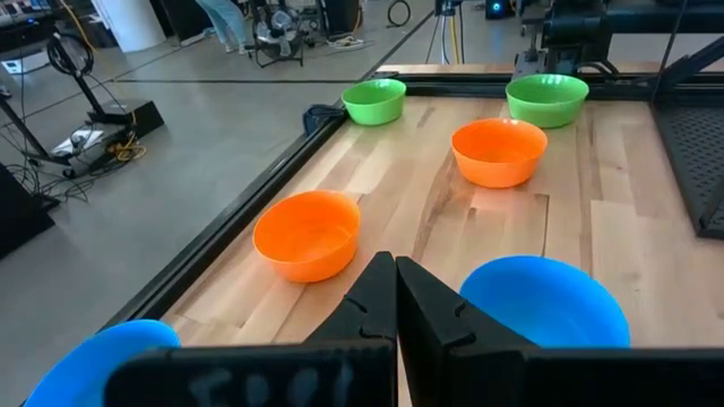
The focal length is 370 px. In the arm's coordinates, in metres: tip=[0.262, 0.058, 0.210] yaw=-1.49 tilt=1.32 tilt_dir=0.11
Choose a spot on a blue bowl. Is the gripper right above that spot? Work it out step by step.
Blue bowl: at (541, 297)
Where the gripper would land: below the picture
Offset right in the picture: about 0.124 m
Offset up in the picture: about 0.139 m
Picture right, in the arm's axes = (cos(yaw), sin(yaw)) = (cos(-1.49), sin(-1.49)) = (0.081, -0.997)
Picture up, in the arm's axes = (-sin(yaw), cos(yaw)) = (0.997, 0.081)
Move = offset right * picture right + offset up * picture up = 0.124 * (0.081, -0.997) + 0.139 * (0.997, 0.081) = (0.149, -0.112) m
Goal = tip + move = (0.262, 0.058) + (0.149, -0.112) = (0.411, -0.054) m
Length of the move = sqrt(0.149^2 + (-0.112)^2) = 0.186 m
Lined up (within 0.02 m)? 0.186 >= 0.02, so no
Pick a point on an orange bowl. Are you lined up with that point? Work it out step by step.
Orange bowl: at (308, 226)
Where the gripper would land: below the picture
Offset right in the picture: about -0.103 m
Offset up in the picture: about 0.283 m
Picture right, in the arm's axes = (cos(yaw), sin(yaw)) = (cos(-1.49), sin(-1.49)) = (0.081, -0.997)
Picture up, in the arm's axes = (-sin(yaw), cos(yaw)) = (0.997, 0.081)
Move = offset right * picture right + offset up * picture up = -0.103 * (0.081, -0.997) + 0.283 * (0.997, 0.081) = (0.274, 0.126) m
Goal = tip + move = (0.262, 0.058) + (0.274, 0.126) = (0.536, 0.184) m
Length of the move = sqrt(0.274^2 + 0.126^2) = 0.302 m
Lined up (within 0.02 m)? 0.302 >= 0.02, so no
